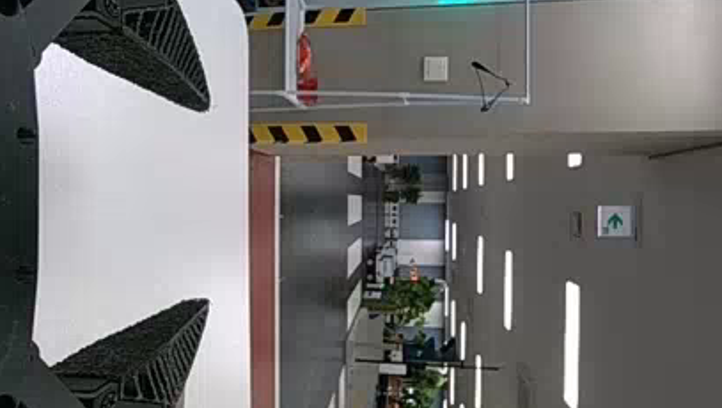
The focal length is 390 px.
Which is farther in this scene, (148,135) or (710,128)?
(710,128)

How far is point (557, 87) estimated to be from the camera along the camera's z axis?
6.391ft

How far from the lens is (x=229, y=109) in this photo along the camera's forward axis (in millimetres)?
464

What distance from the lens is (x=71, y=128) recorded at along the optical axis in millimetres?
247

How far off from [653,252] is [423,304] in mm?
6292

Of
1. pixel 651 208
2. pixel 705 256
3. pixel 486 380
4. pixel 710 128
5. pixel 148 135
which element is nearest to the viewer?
pixel 148 135

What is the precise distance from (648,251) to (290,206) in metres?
2.759

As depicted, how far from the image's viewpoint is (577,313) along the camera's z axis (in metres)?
3.767

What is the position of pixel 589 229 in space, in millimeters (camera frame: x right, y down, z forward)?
(2126, 239, 3553)

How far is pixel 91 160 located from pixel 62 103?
40mm

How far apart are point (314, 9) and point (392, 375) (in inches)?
416.62

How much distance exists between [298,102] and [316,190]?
96.73 inches

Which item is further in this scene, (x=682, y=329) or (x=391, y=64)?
(x=682, y=329)

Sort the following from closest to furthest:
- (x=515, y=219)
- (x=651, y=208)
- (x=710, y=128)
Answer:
(x=710, y=128)
(x=651, y=208)
(x=515, y=219)

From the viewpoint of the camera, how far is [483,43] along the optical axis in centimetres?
200.4

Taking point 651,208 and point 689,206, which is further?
point 651,208

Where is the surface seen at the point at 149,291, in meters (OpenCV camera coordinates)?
(-0.179, 0.075, 0.323)

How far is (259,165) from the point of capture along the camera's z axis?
2684 millimetres

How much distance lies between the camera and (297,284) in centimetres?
360.8

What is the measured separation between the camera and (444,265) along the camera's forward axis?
30.640 ft

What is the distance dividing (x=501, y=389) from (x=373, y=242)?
13.248 ft

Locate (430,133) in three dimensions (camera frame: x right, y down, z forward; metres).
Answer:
(0.365, -0.371, 2.037)

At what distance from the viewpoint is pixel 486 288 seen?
801.0cm
